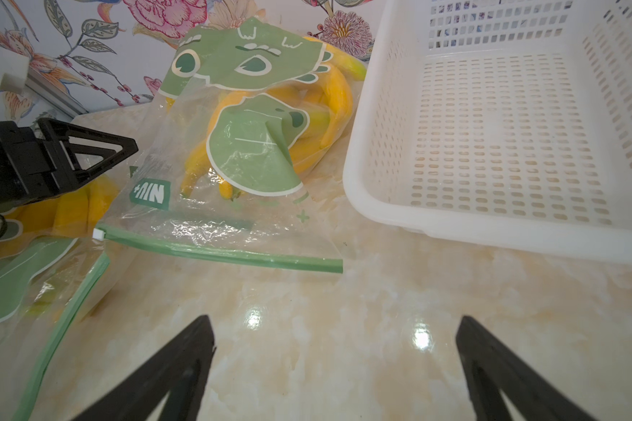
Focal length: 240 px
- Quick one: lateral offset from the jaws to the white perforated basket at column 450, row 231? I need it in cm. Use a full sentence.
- Centering the tool tip on the white perforated basket at column 450, row 231 calls for a sideways translation of 6.8 cm right.
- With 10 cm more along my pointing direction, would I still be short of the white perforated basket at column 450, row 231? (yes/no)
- no
